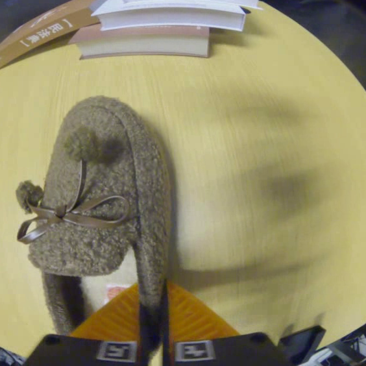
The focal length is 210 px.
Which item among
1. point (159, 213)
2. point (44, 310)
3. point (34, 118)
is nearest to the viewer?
point (159, 213)

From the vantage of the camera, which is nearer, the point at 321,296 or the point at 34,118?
the point at 321,296

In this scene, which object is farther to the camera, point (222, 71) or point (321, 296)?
point (222, 71)

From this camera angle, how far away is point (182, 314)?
0.298ft

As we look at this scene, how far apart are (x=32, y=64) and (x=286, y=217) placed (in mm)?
421

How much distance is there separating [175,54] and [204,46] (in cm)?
3.8

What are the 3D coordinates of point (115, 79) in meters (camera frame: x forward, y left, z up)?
(0.205, 0.071, 0.136)

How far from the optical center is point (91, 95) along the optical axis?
20.2 cm

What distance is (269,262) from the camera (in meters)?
0.167

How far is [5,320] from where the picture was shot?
5.78 inches

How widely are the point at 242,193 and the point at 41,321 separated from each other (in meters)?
0.270

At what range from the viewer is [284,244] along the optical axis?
0.170m

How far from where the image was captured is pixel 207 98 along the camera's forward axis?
0.649 ft

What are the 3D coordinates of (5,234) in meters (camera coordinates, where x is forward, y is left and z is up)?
(0.172, 0.199, -0.061)

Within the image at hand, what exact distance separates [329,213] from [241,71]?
19.5 cm

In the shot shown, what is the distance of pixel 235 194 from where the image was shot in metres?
0.179

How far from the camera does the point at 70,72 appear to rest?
0.697 feet
